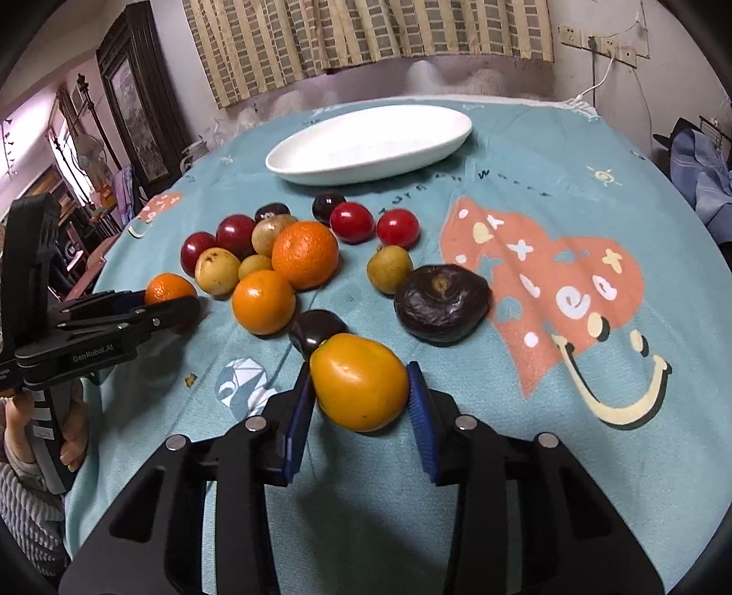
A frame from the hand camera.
Comparing the white plate @ (384, 141) and the dark wrinkled fruit @ (440, 302), the smaller distance from the camera belongs to the dark wrinkled fruit.
The dark wrinkled fruit @ (440, 302) has a width of 4.3 cm.
